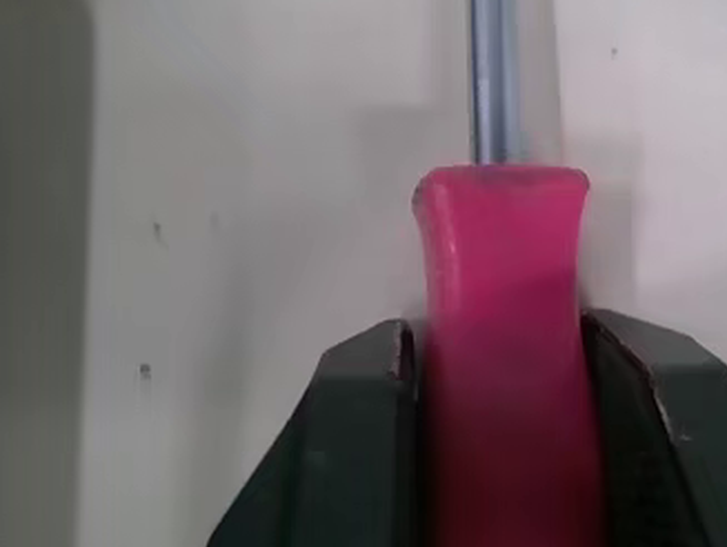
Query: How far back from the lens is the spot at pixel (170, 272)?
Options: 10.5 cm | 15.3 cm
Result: 10.5 cm
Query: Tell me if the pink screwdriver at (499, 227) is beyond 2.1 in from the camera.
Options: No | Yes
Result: Yes
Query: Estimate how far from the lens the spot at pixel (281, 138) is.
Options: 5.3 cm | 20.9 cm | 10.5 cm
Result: 10.5 cm
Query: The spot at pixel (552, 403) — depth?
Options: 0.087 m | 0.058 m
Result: 0.087 m
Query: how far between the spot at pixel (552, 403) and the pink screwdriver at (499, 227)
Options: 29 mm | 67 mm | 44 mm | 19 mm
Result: 19 mm
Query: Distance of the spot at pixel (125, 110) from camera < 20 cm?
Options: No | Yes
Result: Yes
